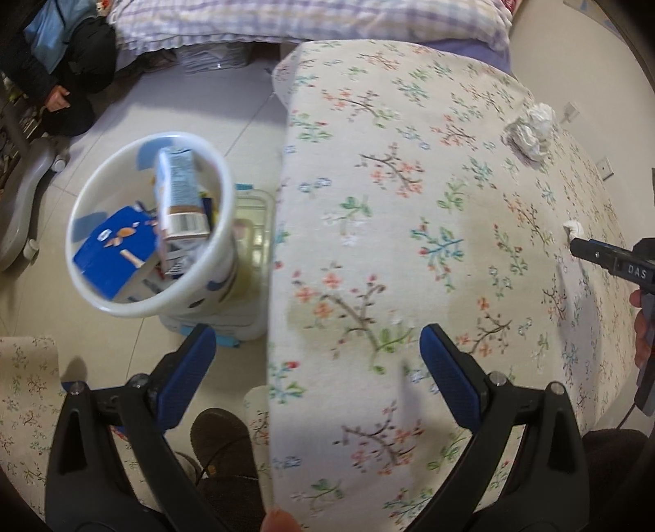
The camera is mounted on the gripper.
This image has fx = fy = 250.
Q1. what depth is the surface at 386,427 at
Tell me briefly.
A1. About 0.129 m from the camera.

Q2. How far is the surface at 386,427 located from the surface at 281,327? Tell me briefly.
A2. About 0.096 m apart.

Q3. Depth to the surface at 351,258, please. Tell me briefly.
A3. It's 0.166 m away.

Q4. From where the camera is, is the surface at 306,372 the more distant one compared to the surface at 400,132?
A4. no

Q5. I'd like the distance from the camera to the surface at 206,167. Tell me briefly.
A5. Depth: 0.212 m.

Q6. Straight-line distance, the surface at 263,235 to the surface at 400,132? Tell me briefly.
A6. Somewhere around 0.250 m.

